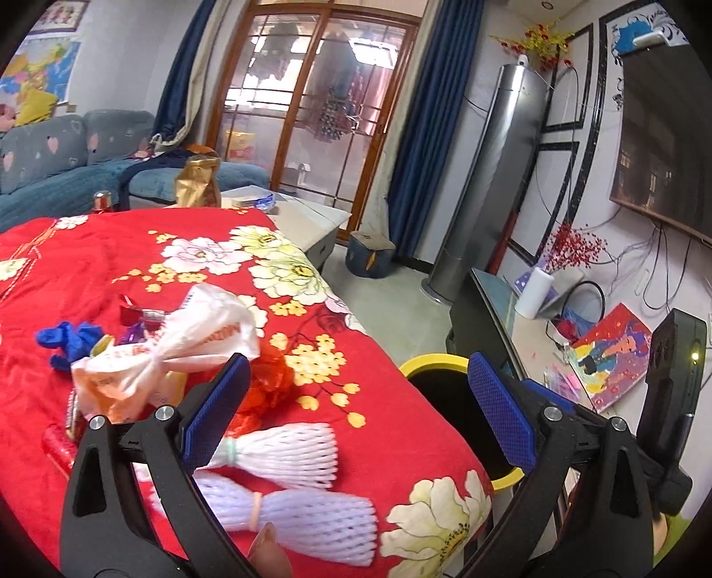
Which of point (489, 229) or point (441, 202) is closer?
point (489, 229)

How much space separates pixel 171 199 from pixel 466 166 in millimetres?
2081

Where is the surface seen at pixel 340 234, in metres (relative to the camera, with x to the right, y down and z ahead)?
(-0.132, -0.429, 2.410)

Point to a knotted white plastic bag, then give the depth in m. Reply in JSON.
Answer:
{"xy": [178, 347], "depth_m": 0.169}

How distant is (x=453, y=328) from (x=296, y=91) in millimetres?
2232

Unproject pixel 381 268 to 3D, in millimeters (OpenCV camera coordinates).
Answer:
(177, -100, 1889)

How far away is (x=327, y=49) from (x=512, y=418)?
277.8 centimetres

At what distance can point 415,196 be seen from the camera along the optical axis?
1.90 metres

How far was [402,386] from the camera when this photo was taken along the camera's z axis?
0.30 m

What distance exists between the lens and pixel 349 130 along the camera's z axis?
2131 mm

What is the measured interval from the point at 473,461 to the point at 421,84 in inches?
82.84

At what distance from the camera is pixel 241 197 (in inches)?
50.55

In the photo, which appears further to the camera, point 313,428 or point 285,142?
point 285,142

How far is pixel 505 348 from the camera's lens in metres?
0.75

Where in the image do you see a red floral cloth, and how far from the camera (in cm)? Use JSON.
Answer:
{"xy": [134, 276], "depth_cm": 30.2}

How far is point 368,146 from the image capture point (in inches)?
84.36

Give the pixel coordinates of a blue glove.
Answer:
(71, 343)

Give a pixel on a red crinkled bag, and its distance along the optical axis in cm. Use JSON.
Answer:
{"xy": [267, 387], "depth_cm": 20.5}

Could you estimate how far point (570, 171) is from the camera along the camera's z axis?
1072mm

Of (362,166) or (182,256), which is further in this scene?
(362,166)

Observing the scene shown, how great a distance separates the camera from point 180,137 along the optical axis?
182.3 centimetres
